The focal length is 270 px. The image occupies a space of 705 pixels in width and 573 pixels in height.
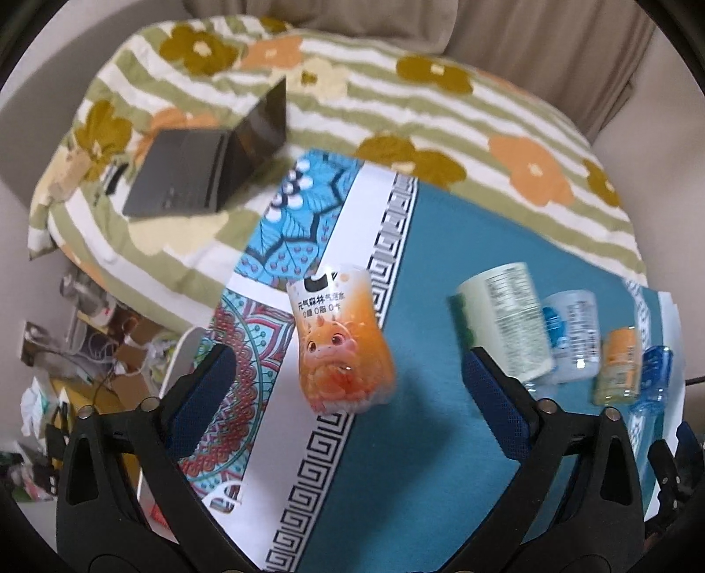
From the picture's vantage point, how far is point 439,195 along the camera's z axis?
0.269 m

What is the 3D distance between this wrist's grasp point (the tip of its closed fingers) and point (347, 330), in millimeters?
18

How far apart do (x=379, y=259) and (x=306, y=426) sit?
14.6 cm

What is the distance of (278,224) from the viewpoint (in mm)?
234

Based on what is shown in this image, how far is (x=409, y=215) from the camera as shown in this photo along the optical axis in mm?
251

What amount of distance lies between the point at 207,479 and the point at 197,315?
1.289ft

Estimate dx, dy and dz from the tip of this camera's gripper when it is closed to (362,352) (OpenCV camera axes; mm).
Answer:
(7, 10, 14)

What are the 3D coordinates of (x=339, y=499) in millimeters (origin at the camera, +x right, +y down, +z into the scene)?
(-9, 172, 151)

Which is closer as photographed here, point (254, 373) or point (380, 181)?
point (254, 373)

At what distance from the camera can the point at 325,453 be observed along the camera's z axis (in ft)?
0.546

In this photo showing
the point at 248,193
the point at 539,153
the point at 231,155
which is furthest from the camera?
the point at 539,153

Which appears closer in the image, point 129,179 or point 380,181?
point 380,181

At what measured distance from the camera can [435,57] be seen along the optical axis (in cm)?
74.8

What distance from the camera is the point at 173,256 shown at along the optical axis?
43.1 cm

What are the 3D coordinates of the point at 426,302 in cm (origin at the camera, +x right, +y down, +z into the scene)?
(6.3, 2.6, 21.9)

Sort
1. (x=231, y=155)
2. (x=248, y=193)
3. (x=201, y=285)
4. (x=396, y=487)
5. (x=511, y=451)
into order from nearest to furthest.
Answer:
(x=511, y=451)
(x=396, y=487)
(x=201, y=285)
(x=248, y=193)
(x=231, y=155)

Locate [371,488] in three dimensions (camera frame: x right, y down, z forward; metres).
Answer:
(0.016, 0.164, 0.157)

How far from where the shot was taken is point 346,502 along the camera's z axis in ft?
0.493

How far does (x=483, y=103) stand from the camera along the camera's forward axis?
2.145 ft

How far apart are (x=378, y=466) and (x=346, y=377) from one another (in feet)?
0.320

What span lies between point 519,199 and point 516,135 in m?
0.264

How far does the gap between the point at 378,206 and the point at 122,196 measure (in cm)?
59.1

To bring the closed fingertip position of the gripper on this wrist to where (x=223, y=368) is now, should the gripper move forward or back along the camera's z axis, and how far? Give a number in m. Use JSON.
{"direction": "back", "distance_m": 0.033}

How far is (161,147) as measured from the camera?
1.581 ft

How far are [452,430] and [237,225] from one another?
44.1cm

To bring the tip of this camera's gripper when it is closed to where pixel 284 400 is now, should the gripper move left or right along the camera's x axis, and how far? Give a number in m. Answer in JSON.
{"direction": "left", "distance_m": 0.048}

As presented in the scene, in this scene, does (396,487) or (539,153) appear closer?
(396,487)
